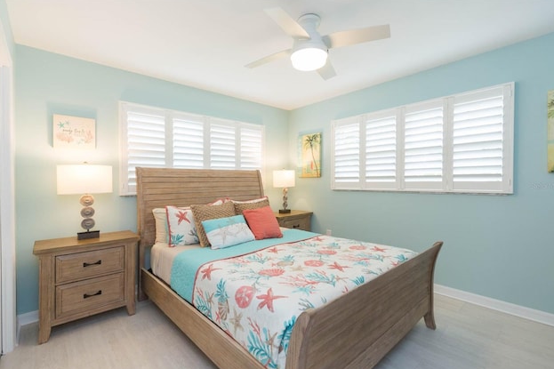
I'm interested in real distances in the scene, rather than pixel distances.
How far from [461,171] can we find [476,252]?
34.1 inches

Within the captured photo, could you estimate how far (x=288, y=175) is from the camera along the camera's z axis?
4.30 meters

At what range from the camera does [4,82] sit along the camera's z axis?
79.1 inches

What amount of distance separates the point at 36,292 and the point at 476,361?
3818 mm

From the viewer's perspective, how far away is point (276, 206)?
15.1ft

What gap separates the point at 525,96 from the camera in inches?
96.8

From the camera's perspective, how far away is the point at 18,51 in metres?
2.43

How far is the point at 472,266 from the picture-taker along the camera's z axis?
9.16 feet

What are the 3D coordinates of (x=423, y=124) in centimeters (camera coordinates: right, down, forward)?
(173, -70, 310)

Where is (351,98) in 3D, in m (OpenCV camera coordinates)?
(1.08, -1.25, 3.83)

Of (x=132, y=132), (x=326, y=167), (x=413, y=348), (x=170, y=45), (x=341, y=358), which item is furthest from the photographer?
(x=326, y=167)

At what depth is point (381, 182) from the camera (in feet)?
11.4

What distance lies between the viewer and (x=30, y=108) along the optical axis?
250cm

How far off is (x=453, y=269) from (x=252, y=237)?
7.43ft

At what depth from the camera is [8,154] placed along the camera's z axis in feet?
6.61

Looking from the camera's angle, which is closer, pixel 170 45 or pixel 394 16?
pixel 394 16

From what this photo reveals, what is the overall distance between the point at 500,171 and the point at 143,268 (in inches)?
150

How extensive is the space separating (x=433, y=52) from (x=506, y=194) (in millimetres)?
1573

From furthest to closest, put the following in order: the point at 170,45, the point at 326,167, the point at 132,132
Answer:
the point at 326,167 → the point at 132,132 → the point at 170,45

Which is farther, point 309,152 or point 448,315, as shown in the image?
point 309,152

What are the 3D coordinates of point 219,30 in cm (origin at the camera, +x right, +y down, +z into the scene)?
(-50, -132, 227)

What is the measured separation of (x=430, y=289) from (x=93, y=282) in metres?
3.04

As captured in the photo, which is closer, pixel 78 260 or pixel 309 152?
pixel 78 260
